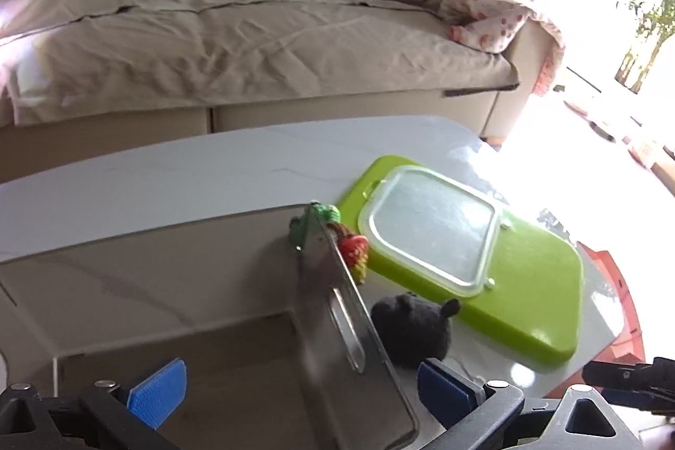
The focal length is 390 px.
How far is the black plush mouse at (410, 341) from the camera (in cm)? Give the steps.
True size ≈ 7.3 cm
Opposite edges: (407, 368), (417, 296)
Size in pixels = sqrt((417 - 407)^2 + (368 - 296)^2) = 73 px
Distance from the camera = focal length * true size / size in pixels = 390 * 7.3 / 73 = 39.0 cm
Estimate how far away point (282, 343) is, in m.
0.398
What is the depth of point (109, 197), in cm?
51.2
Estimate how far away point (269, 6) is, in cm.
106.6
